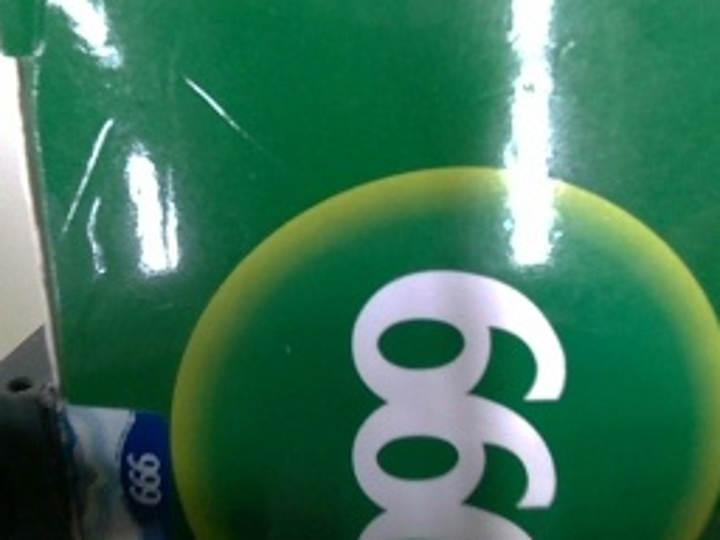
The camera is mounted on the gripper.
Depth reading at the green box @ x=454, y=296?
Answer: About 0.057 m
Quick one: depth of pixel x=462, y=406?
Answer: About 0.060 m
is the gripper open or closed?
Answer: can't tell, its jaws aren't clearly in view
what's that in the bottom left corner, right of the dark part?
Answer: a small blue and white printed item
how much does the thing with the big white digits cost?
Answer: The photo doesn't show a price, so I can't tell.
